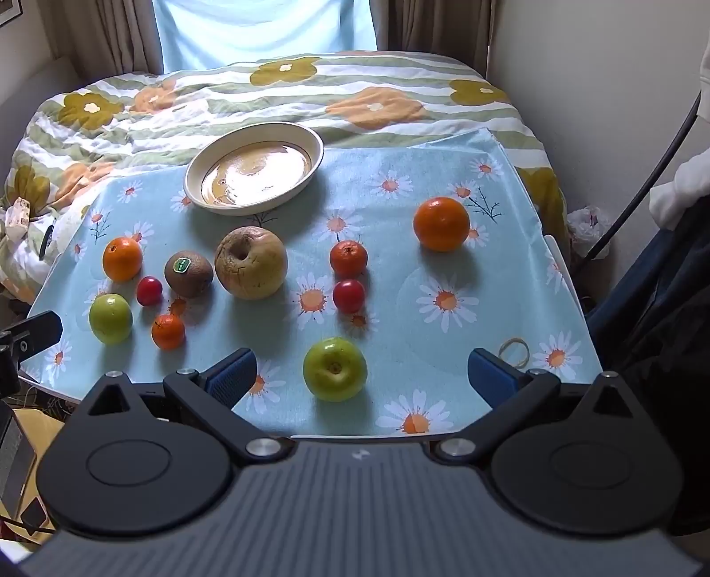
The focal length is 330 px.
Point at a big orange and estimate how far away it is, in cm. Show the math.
Pixel: (442, 223)
Edge pixels: (413, 224), (469, 224)
Size in pixels = 469 - 413 = 56 px
Real size ~ 5.9 cm
Distance = focal length * real size / size in pixels = 330 * 5.9 / 56 = 34.8 cm
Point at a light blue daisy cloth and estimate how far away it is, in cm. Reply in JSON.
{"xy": [499, 295], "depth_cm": 32.3}
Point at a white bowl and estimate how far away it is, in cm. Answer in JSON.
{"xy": [287, 133], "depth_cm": 46.2}
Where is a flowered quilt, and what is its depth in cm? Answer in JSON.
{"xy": [127, 125], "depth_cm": 92.4}
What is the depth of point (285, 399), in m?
0.268
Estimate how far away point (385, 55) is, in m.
1.112
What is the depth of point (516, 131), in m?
0.751
